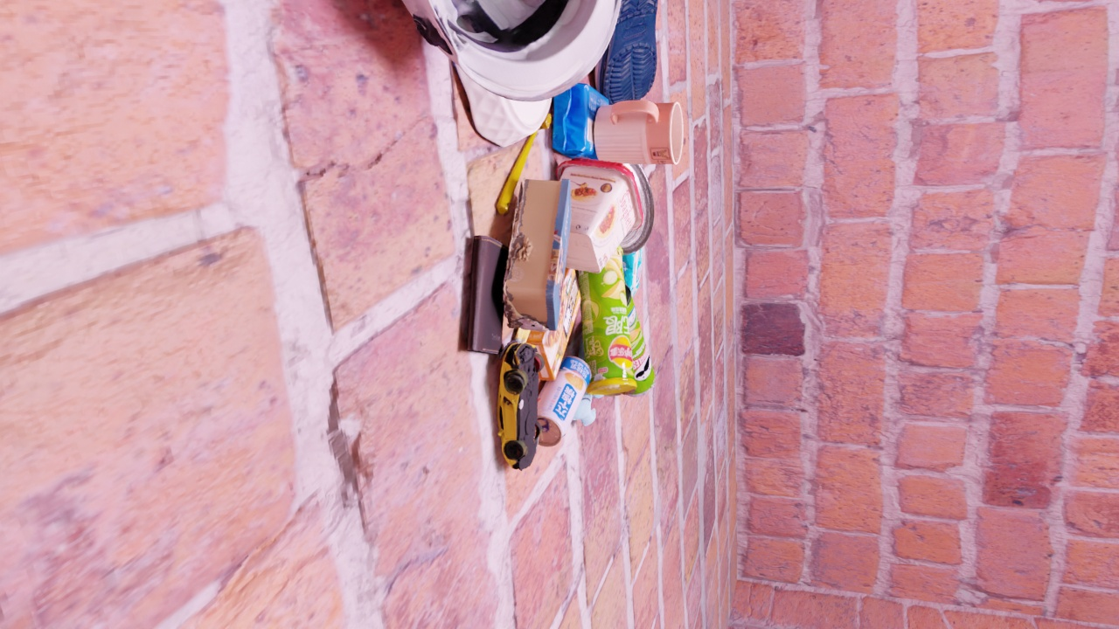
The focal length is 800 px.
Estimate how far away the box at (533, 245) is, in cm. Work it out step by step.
Opposite edges: (547, 181), (528, 329)
Real span across the view ≈ 17.2 cm
Span in the image = √((547 − 528)² + (329 − 181)²) = 149 px
Distance from the camera = focal length × real span / span in the image = 800 × 17.2 / 149 = 92.3 cm
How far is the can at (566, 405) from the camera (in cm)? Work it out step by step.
Opposite edges: (579, 357), (539, 444)
Real span across the view ≈ 12.5 cm
Span in the image = √((579 − 539)² + (444 − 357)²) = 96 px
Distance from the camera = focal length × real span / span in the image = 800 × 12.5 / 96 = 104.2 cm
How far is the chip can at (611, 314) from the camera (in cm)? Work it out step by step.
Opposite edges: (618, 251), (632, 392)
Real span across the view ≈ 20.4 cm
Span in the image = √((632 − 618)² + (392 − 251)²) = 142 px
Distance from the camera = focal length × real span / span in the image = 800 × 20.4 / 142 = 114.9 cm
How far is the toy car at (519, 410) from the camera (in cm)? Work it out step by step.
Opposite edges: (518, 334), (514, 469)
Real span across the view ≈ 15.5 cm
Span in the image = √((518 − 514)² + (469 − 334)²) = 135 px
Distance from the camera = focal length × real span / span in the image = 800 × 15.5 / 135 = 91.9 cm
